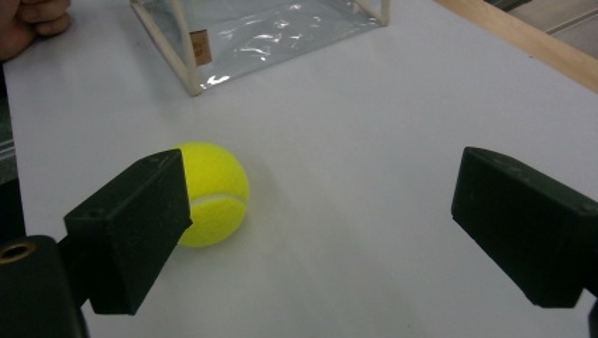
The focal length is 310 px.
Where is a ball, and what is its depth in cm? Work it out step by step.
Pixel: (212, 193)
Edge pixels: (212, 143), (215, 243)
Size in the image = sqrt((215 - 212)**2 + (243 - 143)**2) = 100 px
Real size ~ 6.2 cm
Depth = focal length * real size / size in the image = 310 * 6.2 / 100 = 19.2 cm
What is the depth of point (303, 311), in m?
0.19
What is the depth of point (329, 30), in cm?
36.4
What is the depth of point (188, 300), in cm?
19.3
